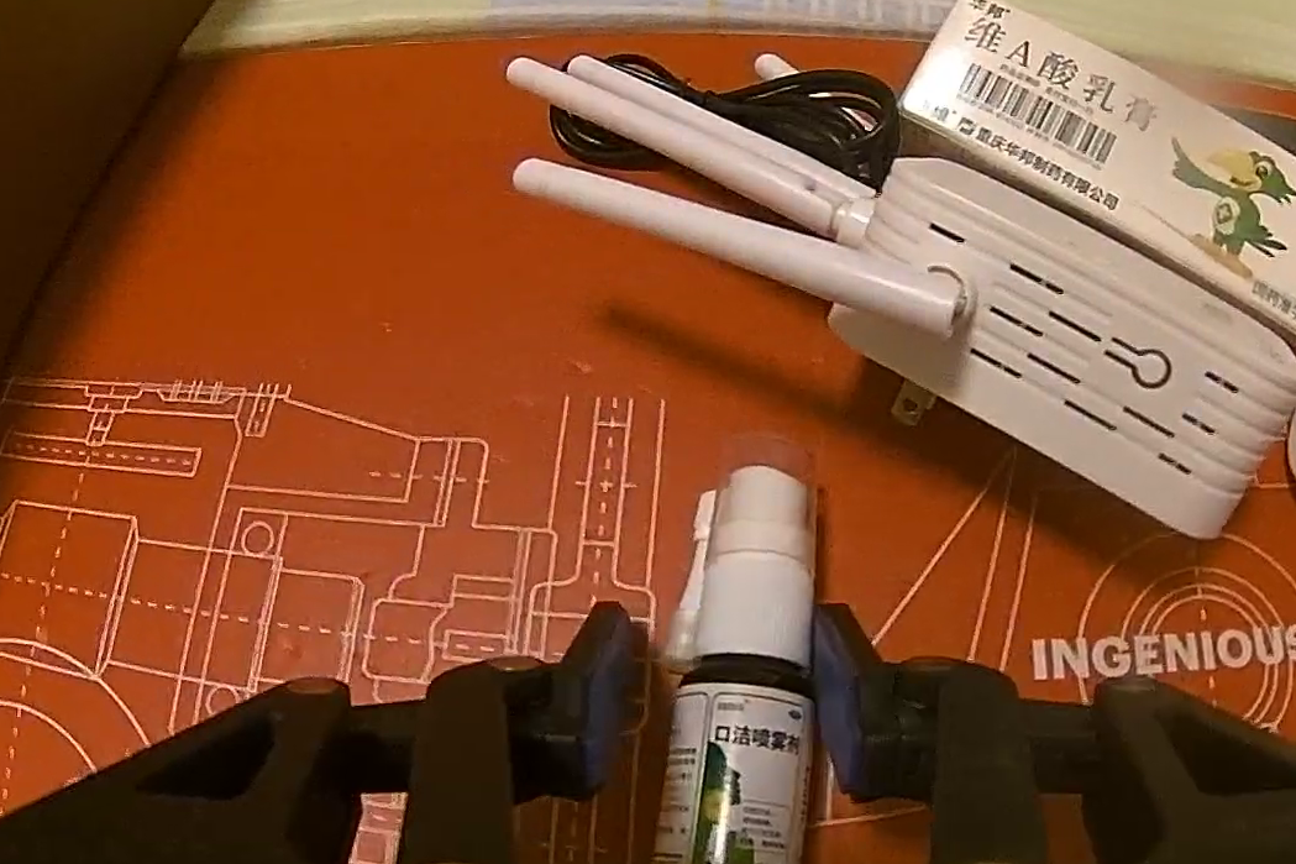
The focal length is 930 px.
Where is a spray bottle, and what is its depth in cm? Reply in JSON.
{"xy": [744, 706], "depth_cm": 13.0}
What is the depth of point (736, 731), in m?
0.128
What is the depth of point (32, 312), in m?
0.212
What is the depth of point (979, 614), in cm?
17.4
